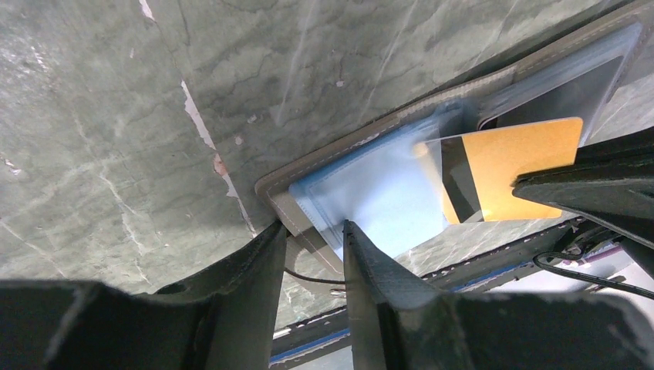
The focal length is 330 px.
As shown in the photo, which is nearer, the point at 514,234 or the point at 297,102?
the point at 297,102

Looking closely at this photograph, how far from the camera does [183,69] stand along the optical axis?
0.08 metres

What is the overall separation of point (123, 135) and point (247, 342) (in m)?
0.07

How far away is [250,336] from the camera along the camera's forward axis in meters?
0.09

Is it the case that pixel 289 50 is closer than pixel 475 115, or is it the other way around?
pixel 289 50

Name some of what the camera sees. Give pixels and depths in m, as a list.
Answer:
- holder [370, 208]: 0.148 m
- orange card [509, 166]: 0.136 m

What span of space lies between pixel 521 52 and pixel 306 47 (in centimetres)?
8.1

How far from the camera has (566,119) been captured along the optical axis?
114mm

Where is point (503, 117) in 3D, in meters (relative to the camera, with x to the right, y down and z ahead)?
(0.067, -0.026, 0.125)

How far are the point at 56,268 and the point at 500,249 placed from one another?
306mm

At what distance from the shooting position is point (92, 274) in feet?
0.43

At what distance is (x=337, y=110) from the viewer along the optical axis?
0.361 feet

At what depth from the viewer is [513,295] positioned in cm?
3.4

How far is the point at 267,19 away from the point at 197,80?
2.4cm

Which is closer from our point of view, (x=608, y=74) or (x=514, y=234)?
(x=608, y=74)

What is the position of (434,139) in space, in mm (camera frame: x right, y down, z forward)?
(42, -19, 130)

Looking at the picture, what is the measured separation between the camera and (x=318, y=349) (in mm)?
321

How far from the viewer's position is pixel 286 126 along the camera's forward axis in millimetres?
108
